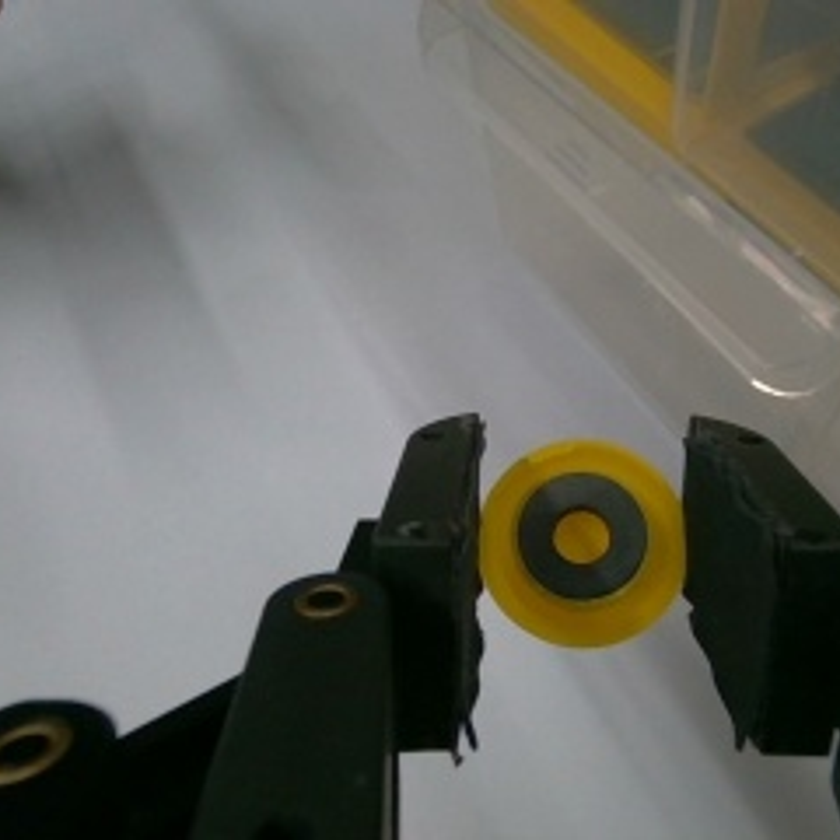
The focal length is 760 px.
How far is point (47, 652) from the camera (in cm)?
20.1
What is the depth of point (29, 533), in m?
0.219
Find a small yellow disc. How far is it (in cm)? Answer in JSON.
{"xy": [579, 537], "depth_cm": 8.9}
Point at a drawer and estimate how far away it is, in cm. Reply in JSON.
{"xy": [743, 264], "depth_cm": 11.6}
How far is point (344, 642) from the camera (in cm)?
6.0
